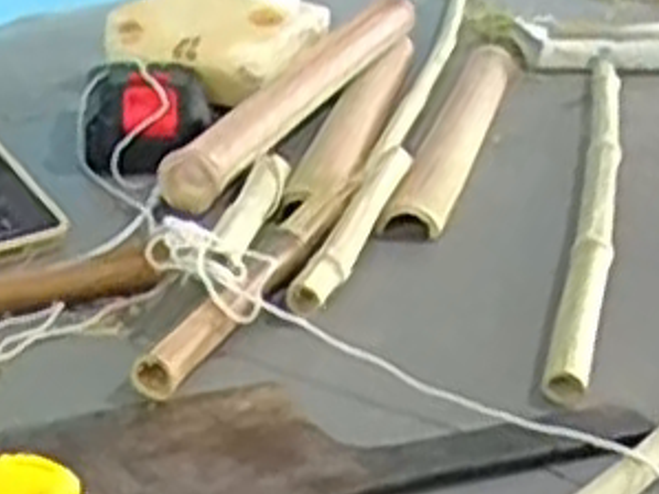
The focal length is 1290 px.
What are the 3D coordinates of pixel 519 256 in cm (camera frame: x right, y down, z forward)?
(10.1, 0.5, 69.5)

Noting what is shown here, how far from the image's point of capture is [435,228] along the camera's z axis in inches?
27.47

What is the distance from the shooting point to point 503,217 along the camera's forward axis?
738 millimetres

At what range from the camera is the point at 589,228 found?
688mm

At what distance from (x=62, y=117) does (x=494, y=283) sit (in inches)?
12.49

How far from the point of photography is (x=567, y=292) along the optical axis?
2.089 ft

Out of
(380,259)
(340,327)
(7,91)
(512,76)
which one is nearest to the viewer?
(340,327)

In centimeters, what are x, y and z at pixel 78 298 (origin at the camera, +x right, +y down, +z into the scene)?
(-11.9, 2.4, 60.2)

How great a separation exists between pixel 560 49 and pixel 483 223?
0.323 metres

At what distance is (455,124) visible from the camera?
0.783 metres

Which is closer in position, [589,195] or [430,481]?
[430,481]

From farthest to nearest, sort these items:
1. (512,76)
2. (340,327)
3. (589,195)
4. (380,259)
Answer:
(512,76), (589,195), (380,259), (340,327)

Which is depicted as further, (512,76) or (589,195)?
(512,76)

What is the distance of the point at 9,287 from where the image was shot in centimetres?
58.6

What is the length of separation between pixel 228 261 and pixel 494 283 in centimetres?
14.7

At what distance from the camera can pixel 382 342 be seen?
57.3 centimetres

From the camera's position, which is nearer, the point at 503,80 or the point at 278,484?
the point at 278,484

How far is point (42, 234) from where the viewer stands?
0.645 metres

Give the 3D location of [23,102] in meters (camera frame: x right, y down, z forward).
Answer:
(-0.208, -0.098, 0.865)

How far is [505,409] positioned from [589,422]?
3.9 cm

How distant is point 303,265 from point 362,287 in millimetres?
33

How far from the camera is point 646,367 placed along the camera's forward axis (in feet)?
1.891

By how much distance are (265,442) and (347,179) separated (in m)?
0.246
